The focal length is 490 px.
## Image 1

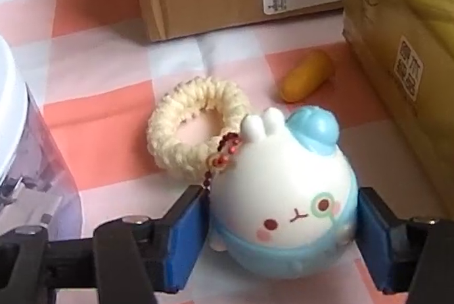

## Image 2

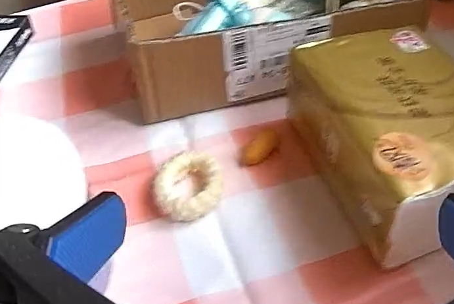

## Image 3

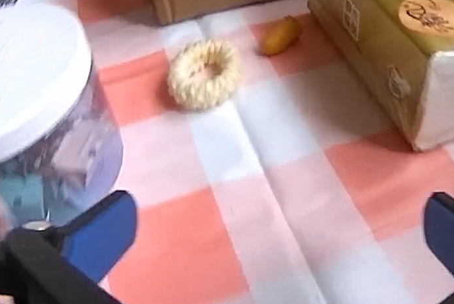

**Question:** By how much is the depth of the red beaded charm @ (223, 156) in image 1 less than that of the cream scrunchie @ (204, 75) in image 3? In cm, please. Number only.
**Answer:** 14.2

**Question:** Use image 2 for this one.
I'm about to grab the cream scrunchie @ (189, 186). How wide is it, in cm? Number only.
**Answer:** 4.1

